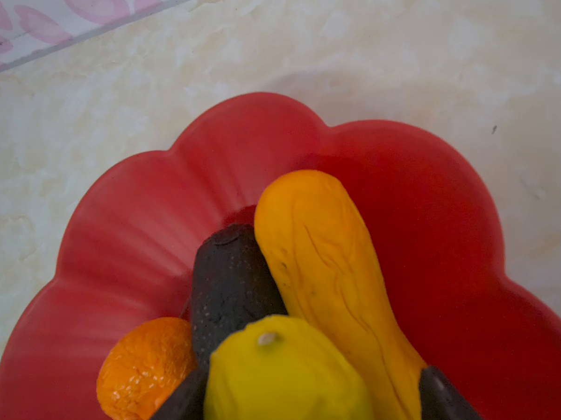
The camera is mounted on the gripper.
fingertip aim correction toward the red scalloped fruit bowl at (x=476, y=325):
6.0 centimeters to the right, 0.2 centimeters up
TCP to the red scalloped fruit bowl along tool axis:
2.0 centimeters
